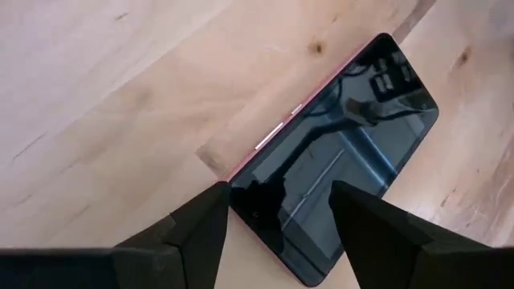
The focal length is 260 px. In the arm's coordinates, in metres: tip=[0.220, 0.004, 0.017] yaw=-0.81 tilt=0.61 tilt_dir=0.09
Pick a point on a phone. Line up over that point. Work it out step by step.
Phone: pixel (347, 139)
Spot straight below the gripper: (264, 190)
Error right in the picture ≈ 0.052 m
Error up in the picture ≈ 0.028 m
Picture right, in the arm's axes = (cos(yaw), sin(yaw)) = (cos(-0.81), sin(-0.81)) = (0.689, -0.724)
Picture up, in the arm's axes = (-sin(yaw), cos(yaw)) = (0.724, 0.689)
Move = error right × picture right + error up × picture up = 0.052 × (0.689, -0.724) + 0.028 × (0.724, 0.689) = (0.056, -0.018) m
New position = tip + move = (0.220, 0.004) + (0.056, -0.018) = (0.276, -0.014) m
Distance to move = √(0.056² + (-0.018)²) = 0.059 m
Lined up before moving (within 0.02 m)? 0.059 ≥ 0.02, so no
